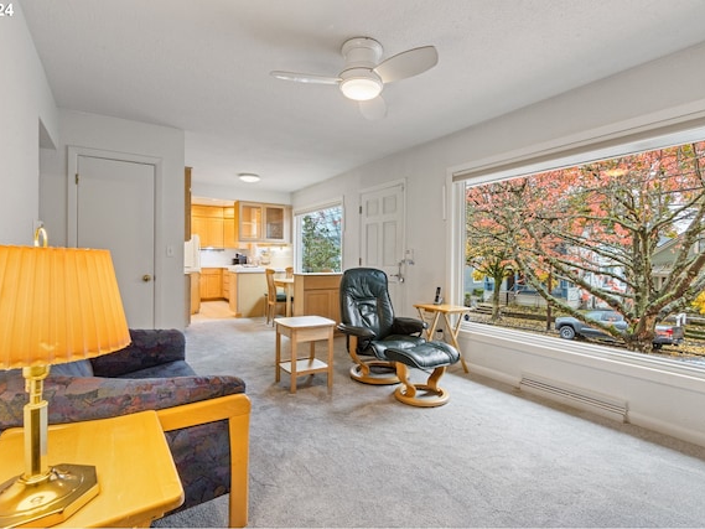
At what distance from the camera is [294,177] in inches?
244

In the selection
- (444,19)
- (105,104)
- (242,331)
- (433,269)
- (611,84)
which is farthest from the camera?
(242,331)

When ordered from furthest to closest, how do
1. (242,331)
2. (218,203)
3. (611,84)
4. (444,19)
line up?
(218,203) → (242,331) → (611,84) → (444,19)

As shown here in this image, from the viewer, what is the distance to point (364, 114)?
2.71 m

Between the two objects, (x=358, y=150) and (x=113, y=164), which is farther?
(x=358, y=150)

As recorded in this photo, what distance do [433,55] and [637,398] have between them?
8.68ft

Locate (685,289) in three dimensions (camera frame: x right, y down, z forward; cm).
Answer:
(234, 17, 257)

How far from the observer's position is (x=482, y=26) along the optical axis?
7.04 ft

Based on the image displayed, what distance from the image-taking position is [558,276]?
3.30 metres

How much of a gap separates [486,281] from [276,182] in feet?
13.7

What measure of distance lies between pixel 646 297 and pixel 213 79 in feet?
12.1

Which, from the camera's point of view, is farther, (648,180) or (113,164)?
(113,164)

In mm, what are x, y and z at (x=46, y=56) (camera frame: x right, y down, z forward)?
(-2091, -1422, 2515)

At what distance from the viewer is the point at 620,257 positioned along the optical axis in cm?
289

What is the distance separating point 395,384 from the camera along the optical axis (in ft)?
10.7

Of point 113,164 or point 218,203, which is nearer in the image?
point 113,164

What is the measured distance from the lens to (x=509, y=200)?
12.1 ft

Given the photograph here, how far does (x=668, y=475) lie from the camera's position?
1.95 meters

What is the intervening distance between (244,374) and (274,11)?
2933 mm

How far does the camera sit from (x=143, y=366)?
2.29m

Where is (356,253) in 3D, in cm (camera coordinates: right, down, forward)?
(6, -17, 551)

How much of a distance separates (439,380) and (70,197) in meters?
3.82

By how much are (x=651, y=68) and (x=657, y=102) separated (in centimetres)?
24
